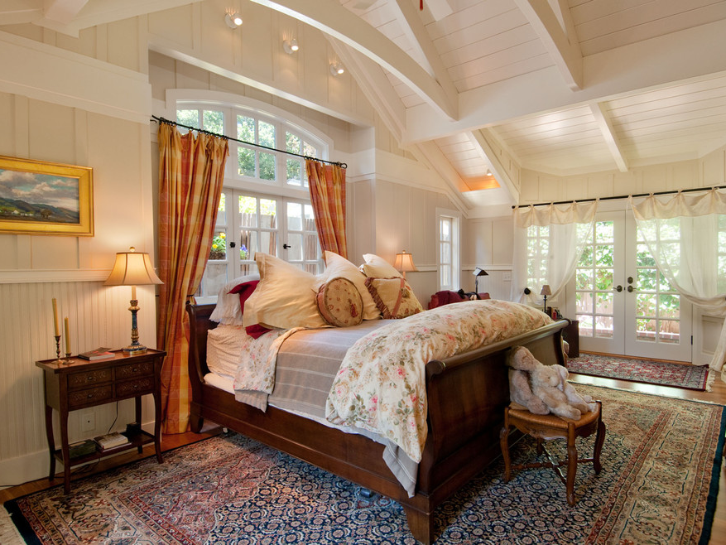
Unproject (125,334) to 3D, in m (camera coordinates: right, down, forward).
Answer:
(-1.62, 0.42, 3.01)

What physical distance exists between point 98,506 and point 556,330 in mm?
3124

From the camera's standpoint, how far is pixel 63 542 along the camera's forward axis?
6.61 ft

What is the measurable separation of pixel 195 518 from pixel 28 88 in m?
2.59

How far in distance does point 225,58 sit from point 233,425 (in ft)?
9.47

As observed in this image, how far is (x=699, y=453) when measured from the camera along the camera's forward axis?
270cm

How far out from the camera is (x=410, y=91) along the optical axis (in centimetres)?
484

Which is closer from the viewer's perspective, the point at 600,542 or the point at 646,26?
the point at 600,542

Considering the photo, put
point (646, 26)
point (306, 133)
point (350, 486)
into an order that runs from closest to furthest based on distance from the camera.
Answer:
point (350, 486) → point (646, 26) → point (306, 133)

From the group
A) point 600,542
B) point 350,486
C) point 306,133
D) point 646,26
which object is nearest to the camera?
point 600,542

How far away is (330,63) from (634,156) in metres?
3.97

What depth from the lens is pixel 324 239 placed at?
4.59 m

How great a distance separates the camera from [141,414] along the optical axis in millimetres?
3062

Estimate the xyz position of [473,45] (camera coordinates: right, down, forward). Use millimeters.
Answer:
(1070, -2191, 4097)

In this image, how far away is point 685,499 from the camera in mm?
2184

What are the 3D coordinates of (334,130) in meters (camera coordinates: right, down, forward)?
(-0.33, -1.63, 4.94)

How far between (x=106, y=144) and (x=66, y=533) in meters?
2.25

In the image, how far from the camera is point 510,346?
8.08 feet

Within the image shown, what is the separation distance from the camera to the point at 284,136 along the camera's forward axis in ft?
14.5

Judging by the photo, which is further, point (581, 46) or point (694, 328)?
point (694, 328)

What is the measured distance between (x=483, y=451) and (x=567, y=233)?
4349 mm

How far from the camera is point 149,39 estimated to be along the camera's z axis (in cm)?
313
